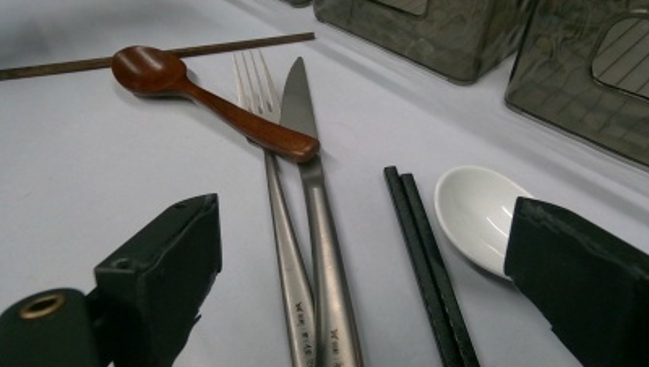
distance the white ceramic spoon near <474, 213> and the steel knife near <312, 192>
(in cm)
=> About 7 cm.
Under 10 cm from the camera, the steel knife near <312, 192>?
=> No.
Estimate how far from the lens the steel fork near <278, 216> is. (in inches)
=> About 6 in.
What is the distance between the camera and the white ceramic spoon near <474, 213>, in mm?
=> About 139 mm.
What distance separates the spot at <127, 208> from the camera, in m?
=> About 0.18 m.
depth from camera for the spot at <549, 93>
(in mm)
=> About 172 mm.
